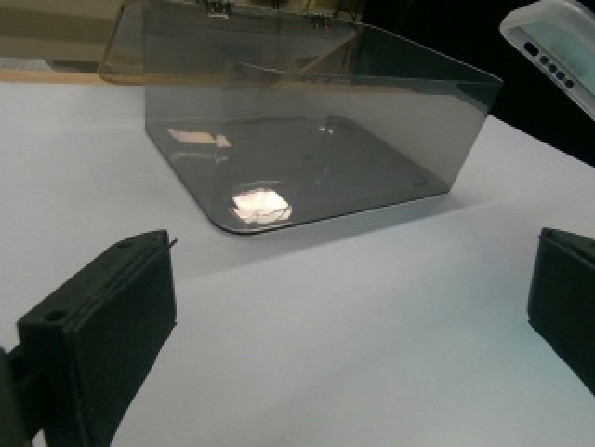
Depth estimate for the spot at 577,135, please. 113.9 cm
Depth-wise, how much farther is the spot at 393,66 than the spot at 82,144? 9.1 cm
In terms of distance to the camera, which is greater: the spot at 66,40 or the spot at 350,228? the spot at 66,40
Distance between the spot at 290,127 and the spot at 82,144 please 16.9 cm
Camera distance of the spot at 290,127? 21.3 cm
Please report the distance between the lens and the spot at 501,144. 49.4 cm
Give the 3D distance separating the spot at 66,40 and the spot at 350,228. 133.5 cm
